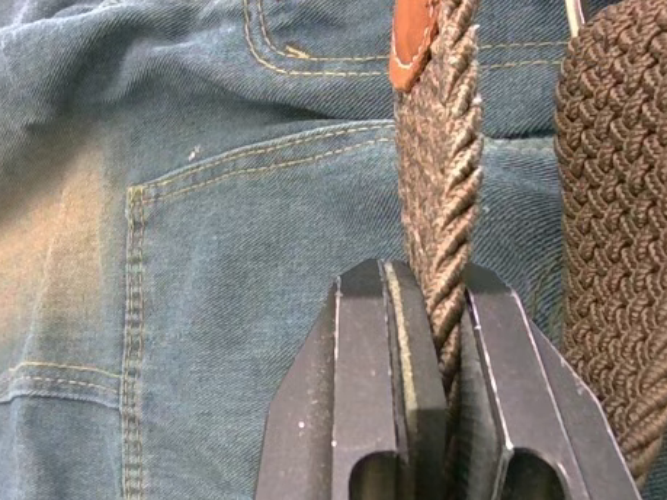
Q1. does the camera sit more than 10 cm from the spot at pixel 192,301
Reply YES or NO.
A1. YES

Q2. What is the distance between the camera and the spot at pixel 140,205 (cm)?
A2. 25.8 cm

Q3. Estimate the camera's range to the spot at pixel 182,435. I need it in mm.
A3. 229 mm

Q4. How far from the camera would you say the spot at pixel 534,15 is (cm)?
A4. 16.0 cm

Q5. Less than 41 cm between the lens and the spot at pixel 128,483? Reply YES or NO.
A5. YES

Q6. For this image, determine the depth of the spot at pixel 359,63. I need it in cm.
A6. 19.1 cm

